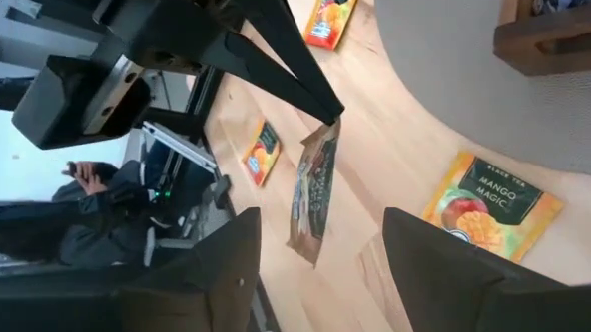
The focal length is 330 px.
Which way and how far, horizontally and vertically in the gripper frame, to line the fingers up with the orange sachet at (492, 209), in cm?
It's 11.5 centimetres right and 4.2 centimetres down.
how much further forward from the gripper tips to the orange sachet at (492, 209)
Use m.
The orange sachet at (492, 209): 0.086 metres.
